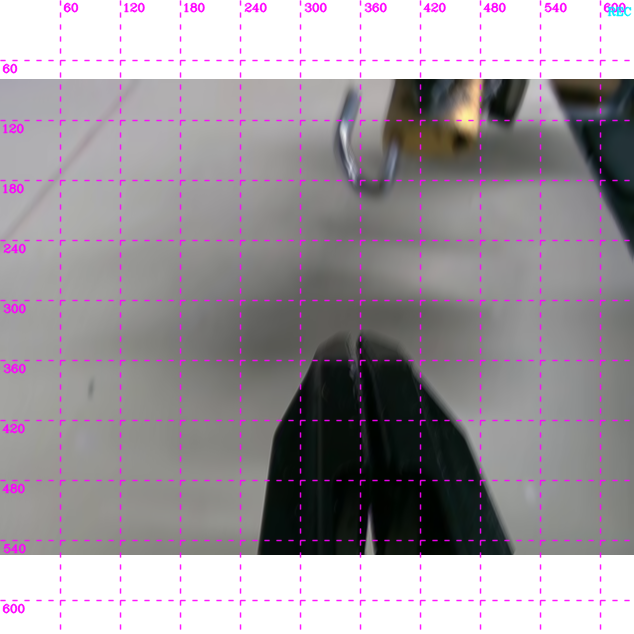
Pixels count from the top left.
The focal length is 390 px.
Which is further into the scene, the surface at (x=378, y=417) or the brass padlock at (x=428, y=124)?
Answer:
brass padlock at (x=428, y=124)
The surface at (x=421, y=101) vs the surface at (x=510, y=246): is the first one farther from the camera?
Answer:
Nope
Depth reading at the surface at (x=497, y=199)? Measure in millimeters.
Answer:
266
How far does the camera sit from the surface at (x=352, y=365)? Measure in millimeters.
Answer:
76
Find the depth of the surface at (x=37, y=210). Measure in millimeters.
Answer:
240
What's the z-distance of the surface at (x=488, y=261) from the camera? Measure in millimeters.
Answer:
230
